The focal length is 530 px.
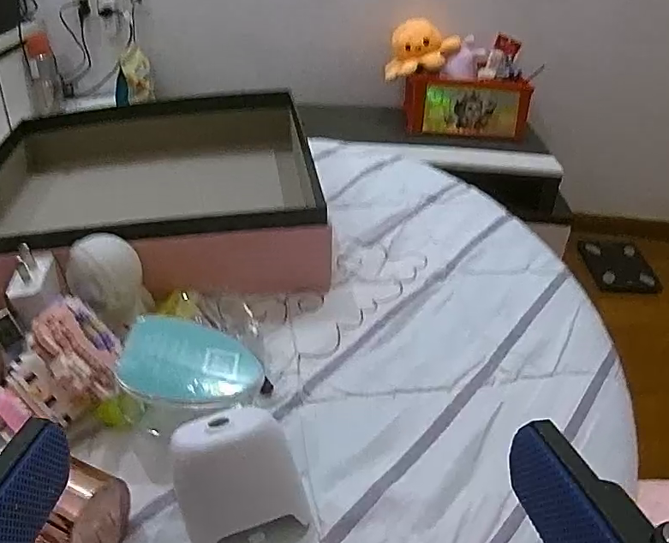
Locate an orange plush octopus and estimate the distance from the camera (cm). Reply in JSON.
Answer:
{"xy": [417, 44], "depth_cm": 122.7}

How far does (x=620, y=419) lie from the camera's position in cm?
25.4

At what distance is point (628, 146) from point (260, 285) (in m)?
1.640

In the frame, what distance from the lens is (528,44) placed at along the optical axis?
1370 millimetres

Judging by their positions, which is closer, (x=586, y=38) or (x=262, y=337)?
(x=262, y=337)

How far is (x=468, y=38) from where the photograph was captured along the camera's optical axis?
1.246m

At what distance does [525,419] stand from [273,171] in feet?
1.004

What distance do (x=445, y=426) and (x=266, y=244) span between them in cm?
14.8

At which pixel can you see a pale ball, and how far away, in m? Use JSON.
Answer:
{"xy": [113, 276], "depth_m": 0.263}

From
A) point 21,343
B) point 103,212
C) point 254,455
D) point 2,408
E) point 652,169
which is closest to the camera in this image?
point 254,455

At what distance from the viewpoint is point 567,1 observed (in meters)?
1.282

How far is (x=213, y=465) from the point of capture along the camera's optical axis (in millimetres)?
188

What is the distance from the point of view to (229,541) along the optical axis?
0.657 ft

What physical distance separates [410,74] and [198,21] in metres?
0.618

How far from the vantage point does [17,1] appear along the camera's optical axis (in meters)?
1.197

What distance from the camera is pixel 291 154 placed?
0.490 metres

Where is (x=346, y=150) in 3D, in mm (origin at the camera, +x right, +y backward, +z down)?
(13, -505, -117)

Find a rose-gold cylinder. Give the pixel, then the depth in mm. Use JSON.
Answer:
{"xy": [92, 516], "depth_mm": 174}

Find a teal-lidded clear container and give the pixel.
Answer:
[186, 374]

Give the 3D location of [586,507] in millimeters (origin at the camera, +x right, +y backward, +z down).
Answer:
(44, -77, 40)

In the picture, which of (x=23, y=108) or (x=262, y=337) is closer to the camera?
(x=262, y=337)

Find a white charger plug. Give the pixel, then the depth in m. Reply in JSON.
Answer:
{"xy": [33, 284], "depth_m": 0.266}
